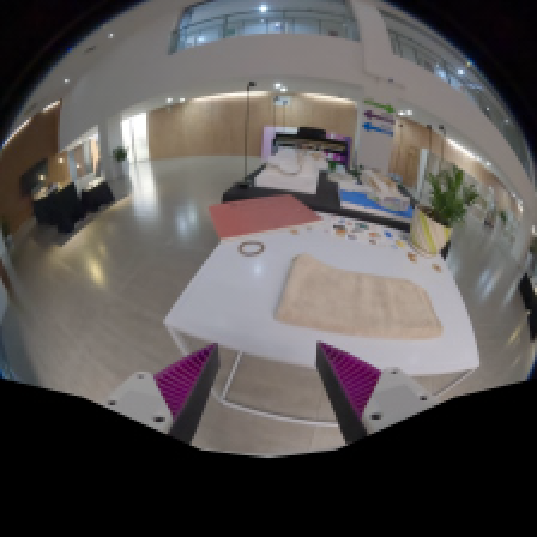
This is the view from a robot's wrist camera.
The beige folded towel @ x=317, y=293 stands 31 millimeters high.
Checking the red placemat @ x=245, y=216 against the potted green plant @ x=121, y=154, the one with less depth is the red placemat.
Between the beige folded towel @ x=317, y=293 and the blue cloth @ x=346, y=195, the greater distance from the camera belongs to the blue cloth.
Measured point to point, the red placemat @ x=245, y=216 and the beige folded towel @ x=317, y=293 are 418 millimeters apart.
